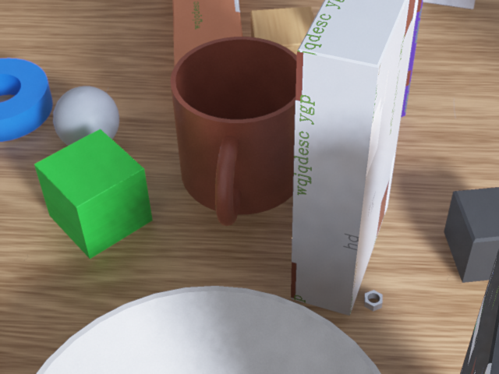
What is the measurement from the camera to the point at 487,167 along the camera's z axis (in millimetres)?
533

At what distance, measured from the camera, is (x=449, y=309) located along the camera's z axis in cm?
45.7

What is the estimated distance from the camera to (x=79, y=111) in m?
0.520

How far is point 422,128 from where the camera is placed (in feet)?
1.836

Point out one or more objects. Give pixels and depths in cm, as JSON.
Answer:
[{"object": "ball", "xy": [85, 114], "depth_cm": 52.1}, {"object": "cube", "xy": [95, 192], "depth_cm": 46.1}]

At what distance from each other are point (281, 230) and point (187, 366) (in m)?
0.118

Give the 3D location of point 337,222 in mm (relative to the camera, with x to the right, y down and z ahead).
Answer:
(43, 17, 404)

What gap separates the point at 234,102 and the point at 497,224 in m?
0.189

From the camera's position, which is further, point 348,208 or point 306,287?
point 306,287

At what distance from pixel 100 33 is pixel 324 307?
30.8 cm

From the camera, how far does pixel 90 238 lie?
18.75 inches

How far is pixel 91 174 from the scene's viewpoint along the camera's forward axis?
1.547 feet

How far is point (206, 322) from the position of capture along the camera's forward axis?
0.412m

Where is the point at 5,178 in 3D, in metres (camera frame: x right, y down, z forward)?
(-0.158, -0.006, 0.536)

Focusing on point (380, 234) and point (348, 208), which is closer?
point (348, 208)

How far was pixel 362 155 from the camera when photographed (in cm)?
36.7

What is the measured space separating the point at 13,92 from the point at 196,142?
18.5 cm

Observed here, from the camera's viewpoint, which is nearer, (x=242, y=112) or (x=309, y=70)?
(x=309, y=70)
